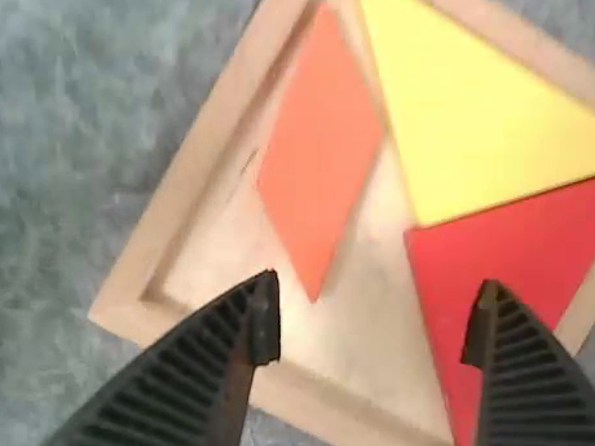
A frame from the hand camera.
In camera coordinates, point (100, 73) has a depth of 6.1 inches.
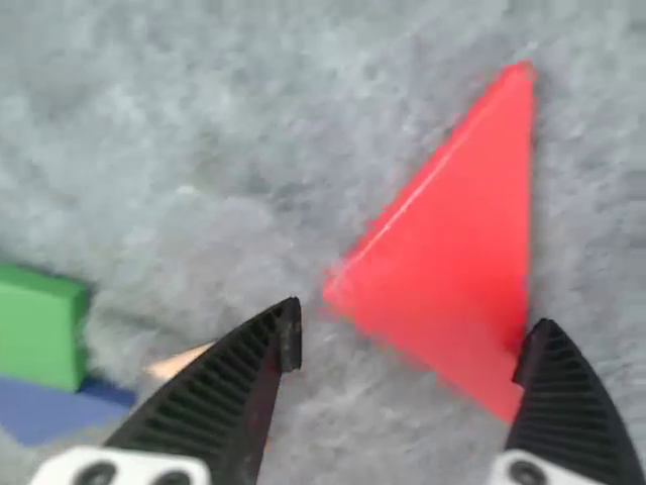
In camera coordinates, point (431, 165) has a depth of 4.1 inches.
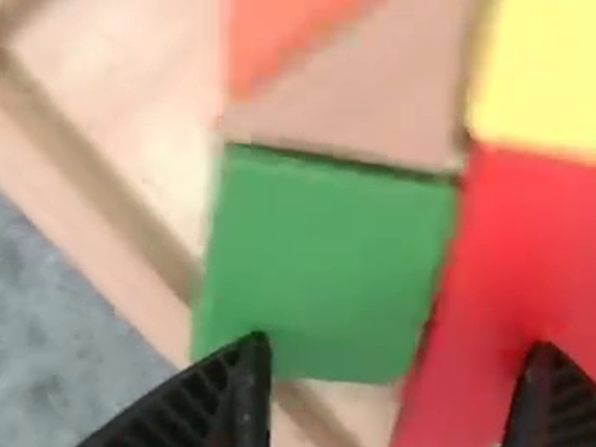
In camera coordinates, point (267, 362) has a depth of 4.8 inches.
